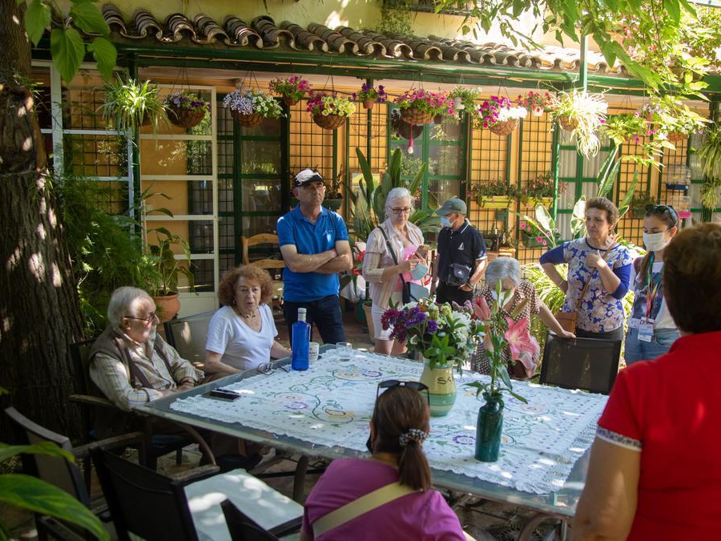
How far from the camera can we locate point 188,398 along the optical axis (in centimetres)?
379

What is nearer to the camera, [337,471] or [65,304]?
[337,471]

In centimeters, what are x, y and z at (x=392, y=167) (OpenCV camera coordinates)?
(37, -117, 846)

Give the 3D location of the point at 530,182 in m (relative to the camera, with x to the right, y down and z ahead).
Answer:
(2.61, -1.35, 11.41)

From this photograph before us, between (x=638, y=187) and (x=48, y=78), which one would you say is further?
(x=638, y=187)

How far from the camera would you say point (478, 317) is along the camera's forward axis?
4.73 meters

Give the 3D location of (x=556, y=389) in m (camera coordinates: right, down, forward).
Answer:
(1.05, 0.64, 3.98)

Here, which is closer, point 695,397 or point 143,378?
point 695,397

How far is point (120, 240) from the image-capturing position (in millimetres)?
6548

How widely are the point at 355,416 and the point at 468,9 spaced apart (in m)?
7.25

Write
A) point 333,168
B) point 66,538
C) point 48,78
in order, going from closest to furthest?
point 66,538
point 48,78
point 333,168

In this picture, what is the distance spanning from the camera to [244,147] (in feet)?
32.9

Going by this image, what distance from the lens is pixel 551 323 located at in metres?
4.88

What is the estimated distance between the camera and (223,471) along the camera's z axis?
4.07m

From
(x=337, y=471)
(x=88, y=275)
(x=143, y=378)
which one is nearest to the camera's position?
(x=337, y=471)

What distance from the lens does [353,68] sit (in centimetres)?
818

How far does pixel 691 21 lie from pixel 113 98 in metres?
7.23

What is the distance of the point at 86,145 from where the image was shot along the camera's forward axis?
7.66 metres

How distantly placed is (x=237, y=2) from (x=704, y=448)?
8.25m

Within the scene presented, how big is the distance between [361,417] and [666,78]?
21.2ft

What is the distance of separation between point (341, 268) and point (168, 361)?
5.08ft

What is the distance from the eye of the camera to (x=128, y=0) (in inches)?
324

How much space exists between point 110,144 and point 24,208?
3.05 meters
